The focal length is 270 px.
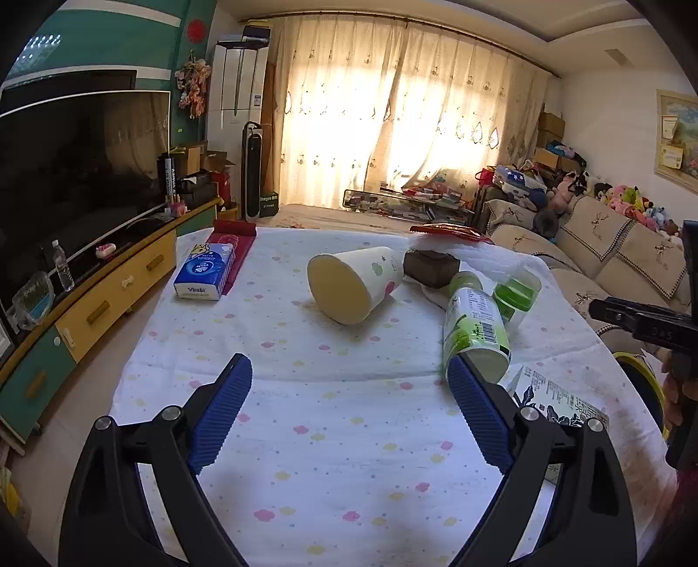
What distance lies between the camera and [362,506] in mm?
118

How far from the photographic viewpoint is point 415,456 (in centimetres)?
14.9

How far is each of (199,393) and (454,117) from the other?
292.2cm

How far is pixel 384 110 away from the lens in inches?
86.85

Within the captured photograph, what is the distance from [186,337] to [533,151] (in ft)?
10.692

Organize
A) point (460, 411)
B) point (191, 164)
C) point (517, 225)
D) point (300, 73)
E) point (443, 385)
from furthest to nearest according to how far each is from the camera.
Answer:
point (300, 73) → point (517, 225) → point (191, 164) → point (443, 385) → point (460, 411)

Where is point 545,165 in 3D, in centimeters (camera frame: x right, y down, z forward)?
(193.7, -119.0, 188.9)

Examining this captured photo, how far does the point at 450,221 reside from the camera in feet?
7.701

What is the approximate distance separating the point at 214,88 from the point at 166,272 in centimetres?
162.8

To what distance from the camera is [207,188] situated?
5.567ft

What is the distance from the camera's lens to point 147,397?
151mm

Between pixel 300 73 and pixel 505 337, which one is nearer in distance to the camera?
pixel 505 337

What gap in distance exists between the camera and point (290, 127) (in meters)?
2.326

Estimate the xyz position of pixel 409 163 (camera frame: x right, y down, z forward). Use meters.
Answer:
(0.638, -1.268, 2.482)

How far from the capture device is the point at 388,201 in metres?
2.443

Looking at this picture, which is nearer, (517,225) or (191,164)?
(191,164)

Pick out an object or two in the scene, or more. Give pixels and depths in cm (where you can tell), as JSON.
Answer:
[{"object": "spotted tablecloth", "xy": [332, 436], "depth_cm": 15.8}, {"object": "toppled coconut-water bottle", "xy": [473, 332]}, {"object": "paper cup", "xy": [354, 284], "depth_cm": 23.2}]

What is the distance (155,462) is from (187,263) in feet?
0.858
